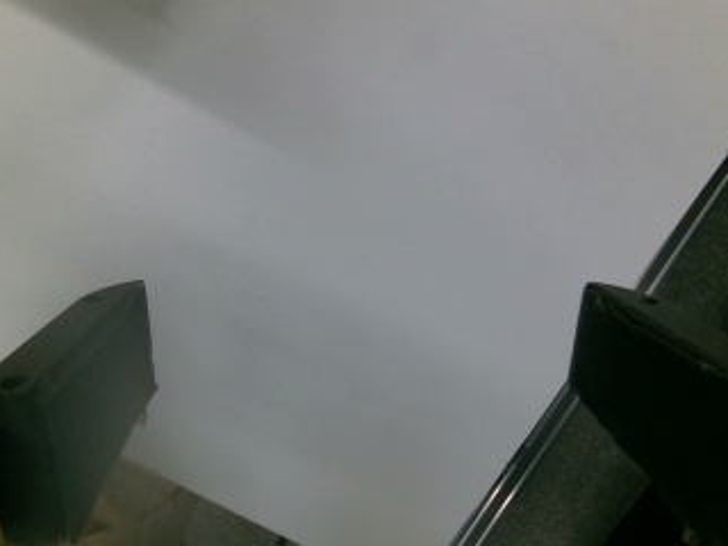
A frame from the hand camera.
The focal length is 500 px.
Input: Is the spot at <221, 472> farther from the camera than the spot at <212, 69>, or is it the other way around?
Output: The spot at <221, 472>.
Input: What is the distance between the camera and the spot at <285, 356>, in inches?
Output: Approx. 11.8in.
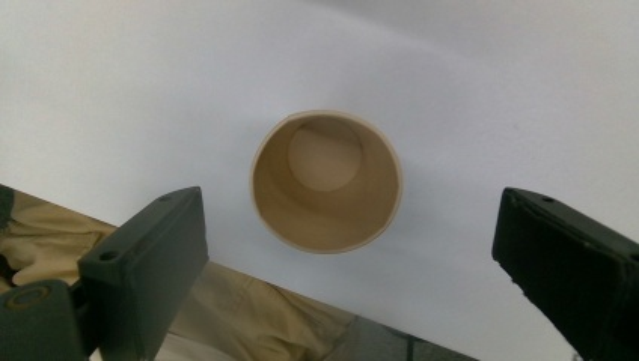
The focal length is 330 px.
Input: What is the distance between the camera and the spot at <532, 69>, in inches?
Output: Approx. 8.6in.
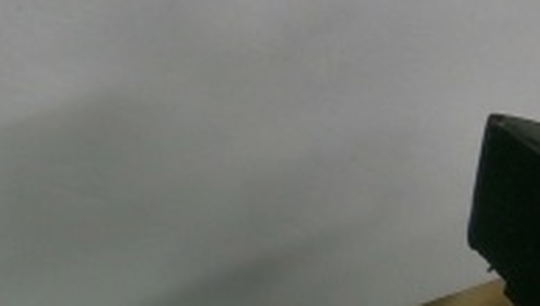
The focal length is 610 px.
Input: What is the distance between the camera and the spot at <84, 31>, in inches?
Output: Approx. 5.1in.
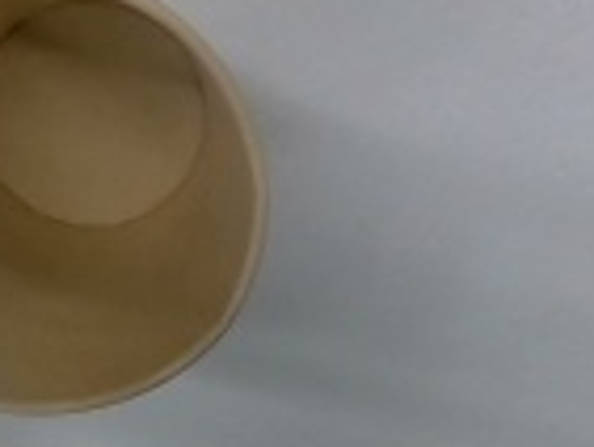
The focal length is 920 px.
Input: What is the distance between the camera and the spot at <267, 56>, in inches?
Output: Approx. 8.4in.
